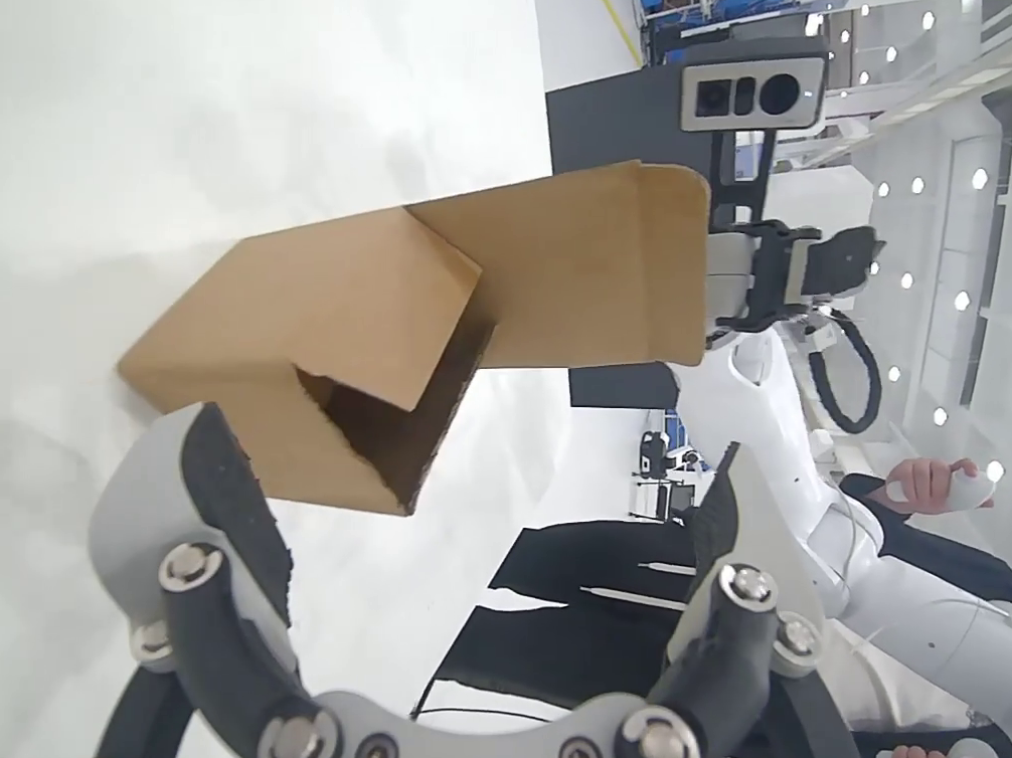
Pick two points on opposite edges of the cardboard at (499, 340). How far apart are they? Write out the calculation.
True span ~ 19.3 cm
Edge pixels: (160, 408), (704, 300)
Span in pixels = sqrt((704 - 160)**2 + (408 - 300)**2) = 555 px
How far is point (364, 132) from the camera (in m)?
0.27
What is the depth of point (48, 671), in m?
0.14
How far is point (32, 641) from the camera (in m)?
0.14
